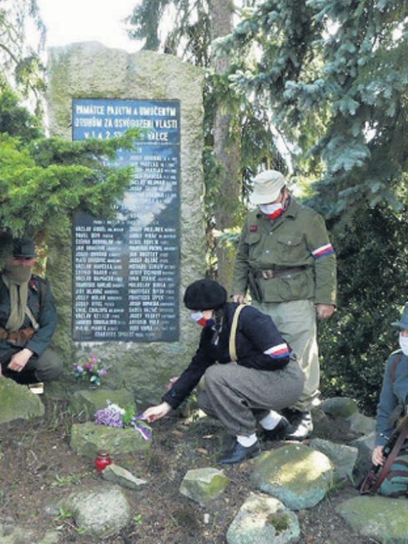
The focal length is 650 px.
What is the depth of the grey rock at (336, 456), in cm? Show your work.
Opposite edges: (308, 445), (357, 458)
Physical size ≈ 35.5 cm
Size in the image = sqrt((357 - 308)^2 + (458 - 445)^2) = 51 px
Distance = focal length * physical size / size in the image = 650 * 35.5 / 51 = 452.5 cm
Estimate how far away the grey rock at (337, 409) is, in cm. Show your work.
Opposite edges: (321, 408), (358, 407)
Physical size ≈ 34.1 cm
Size in the image = sqrt((358 - 321)^2 + (408 - 407)^2) = 37 px
Distance = focal length * physical size / size in the image = 650 * 34.1 / 37 = 599.1 cm
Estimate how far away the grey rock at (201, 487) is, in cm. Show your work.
Opposite edges: (179, 485), (228, 485)
Physical size ≈ 30.2 cm
Size in the image = 228 - 179 = 49 px
Distance = focal length * physical size / size in the image = 650 * 30.2 / 49 = 400.6 cm
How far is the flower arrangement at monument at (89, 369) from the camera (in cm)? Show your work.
Opposite edges: (72, 370), (106, 370)
Physical size ≈ 29.1 cm
Size in the image = 106 - 72 = 34 px
Distance = focal length * physical size / size in the image = 650 * 29.1 / 34 = 556.3 cm
